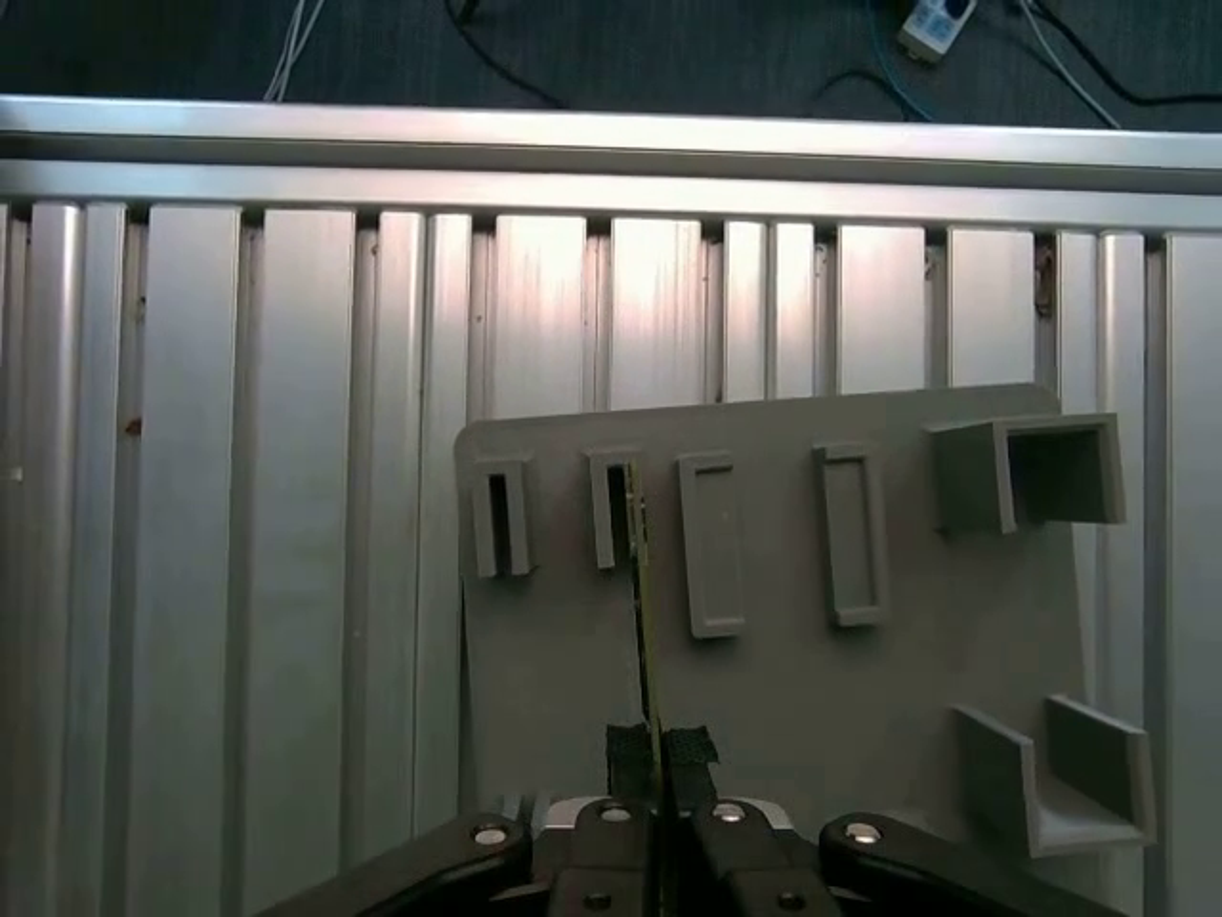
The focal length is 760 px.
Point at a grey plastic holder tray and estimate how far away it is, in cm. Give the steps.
Position in the image: (863, 553)
Opposite edges: (469, 657), (1076, 618)
Apparent span = √((1076 − 469)² + (657 − 618)²) = 608 px
Real span ≈ 20.6 cm
Distance from the camera = focal length × real span / apparent span = 760 × 20.6 / 608 = 25.8 cm
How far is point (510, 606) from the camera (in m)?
0.251
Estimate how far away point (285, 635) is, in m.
0.254
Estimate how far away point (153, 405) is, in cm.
25.7
